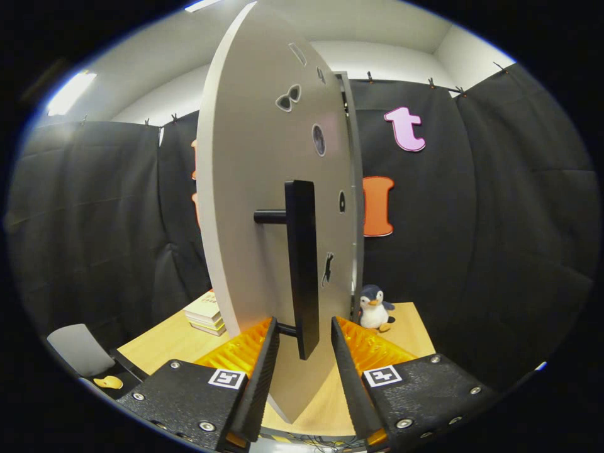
Distance to pixel <163, 134> exceeds distance to pixel <431, 214> by how much?
A. 13 cm
B. 27 cm
C. 57 cm
D. 6 cm
B.
Distance to pixel <172, 195> exceeds distance to pixel <384, 335> by how much?
A. 108 cm
B. 50 cm
C. 23 cm
B.
Distance to pixel <162, 182> exceeds distance to pixel <384, 195> by how much?
A. 40 cm
B. 25 cm
B.
Report the depth value at pixel <448, 257>.
A. 37 cm
B. 78 cm
B.
